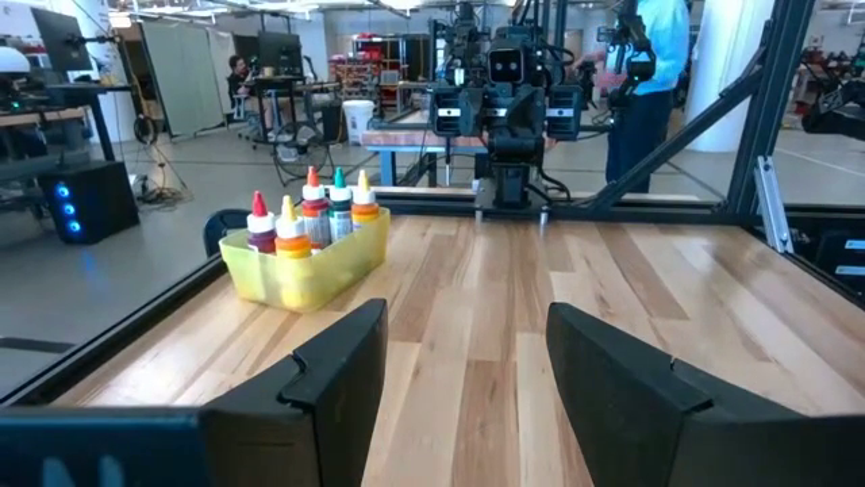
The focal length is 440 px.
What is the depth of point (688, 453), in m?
0.058
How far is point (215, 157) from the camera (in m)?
5.145
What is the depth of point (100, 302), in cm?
227.0
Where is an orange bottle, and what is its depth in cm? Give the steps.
Pixel: (365, 207)
Opposite edges: (365, 173), (365, 223)
Apparent size = 223 - 173 = 50 px
True size ~ 6.3 cm
Depth = focal length * true size / apparent size = 440 * 6.3 / 50 = 55.4 cm
